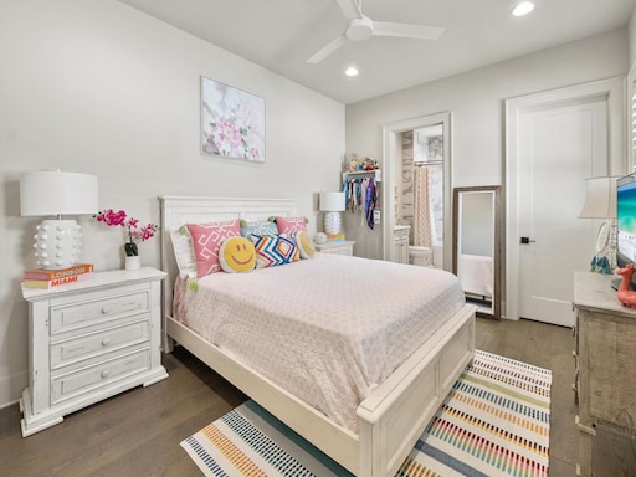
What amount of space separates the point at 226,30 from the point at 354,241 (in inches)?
114

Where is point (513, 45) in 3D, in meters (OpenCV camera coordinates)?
(1.91, -1.88, 2.84)

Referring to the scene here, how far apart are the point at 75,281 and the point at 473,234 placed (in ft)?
12.1

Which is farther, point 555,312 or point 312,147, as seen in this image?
point 312,147

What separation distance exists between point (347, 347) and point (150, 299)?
161 cm

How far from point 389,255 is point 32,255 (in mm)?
3625

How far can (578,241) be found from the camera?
290 centimetres

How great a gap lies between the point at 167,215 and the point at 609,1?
3938mm

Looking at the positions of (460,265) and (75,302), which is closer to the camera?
(75,302)

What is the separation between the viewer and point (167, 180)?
2.73m

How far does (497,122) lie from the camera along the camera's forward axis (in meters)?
3.22

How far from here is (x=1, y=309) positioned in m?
2.01

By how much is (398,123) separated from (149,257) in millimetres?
3311

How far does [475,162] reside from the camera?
11.1 feet

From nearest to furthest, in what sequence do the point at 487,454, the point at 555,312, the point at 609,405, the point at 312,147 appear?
the point at 609,405 < the point at 487,454 < the point at 555,312 < the point at 312,147

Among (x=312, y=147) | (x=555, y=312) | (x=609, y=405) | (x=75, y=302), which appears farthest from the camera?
(x=312, y=147)

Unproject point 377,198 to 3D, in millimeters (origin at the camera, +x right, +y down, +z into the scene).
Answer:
(841, -571, 4230)

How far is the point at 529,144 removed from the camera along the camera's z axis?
3.10 meters

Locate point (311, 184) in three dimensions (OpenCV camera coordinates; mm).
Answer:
(-84, -735, 4103)

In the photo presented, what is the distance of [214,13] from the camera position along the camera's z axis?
2.50 m

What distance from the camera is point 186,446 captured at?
1.63 meters

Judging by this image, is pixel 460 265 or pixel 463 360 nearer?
pixel 463 360

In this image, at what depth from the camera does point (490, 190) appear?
329 cm
